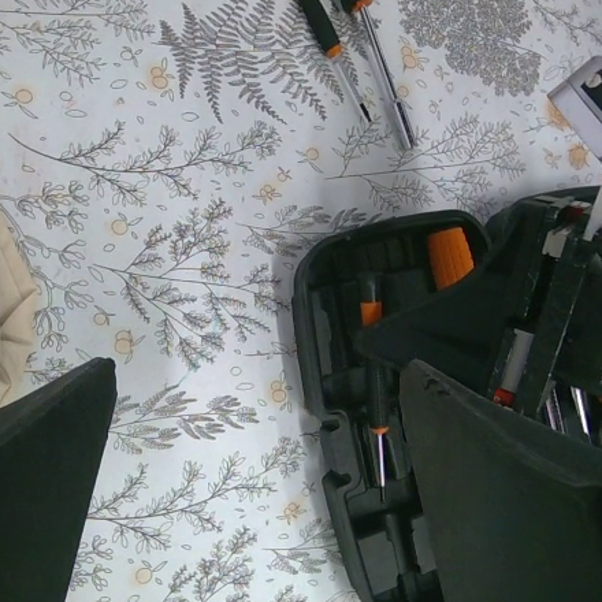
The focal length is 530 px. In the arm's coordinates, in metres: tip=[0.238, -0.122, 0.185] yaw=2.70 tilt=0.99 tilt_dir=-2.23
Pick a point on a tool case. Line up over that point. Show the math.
Tool case: at (391, 569)
Where the gripper would land: (166, 358)
Error right in the image ≈ 0.136 m
Error up in the image ≈ -0.130 m
Image right, in the arm's axes = (cos(yaw), sin(yaw)) = (cos(2.70), sin(2.70)) = (-0.904, 0.427)
Image up, in the arm's axes = (-sin(yaw), cos(yaw)) = (-0.427, -0.904)
Move = error right × image right + error up × image up = 0.136 × (-0.904, 0.427) + (-0.130) × (-0.427, -0.904) = (-0.067, 0.176) m
Target = tip + move = (0.238, -0.122) + (-0.067, 0.176) = (0.171, 0.054) m
Length of the move = √((-0.067)² + 0.176²) = 0.188 m
Already lined up (within 0.02 m)? 0.188 ≥ 0.02, so no
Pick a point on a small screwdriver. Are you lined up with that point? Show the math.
Small screwdriver: at (322, 26)
Where the gripper would land: (166, 358)
Error right in the image ≈ 0.095 m
Error up in the image ≈ 0.216 m
Image right, in the arm's axes = (cos(yaw), sin(yaw)) = (cos(2.70), sin(2.70)) = (-0.904, 0.427)
Image up, in the arm's axes = (-sin(yaw), cos(yaw)) = (-0.427, -0.904)
Move = error right × image right + error up × image up = 0.095 × (-0.904, 0.427) + 0.216 × (-0.427, -0.904) = (-0.178, -0.155) m
Target = tip + move = (0.238, -0.122) + (-0.178, -0.155) = (0.060, -0.277) m
Length of the move = √((-0.178)² + (-0.155)²) = 0.236 m
Lined up (within 0.02 m)? 0.236 ≥ 0.02, so no
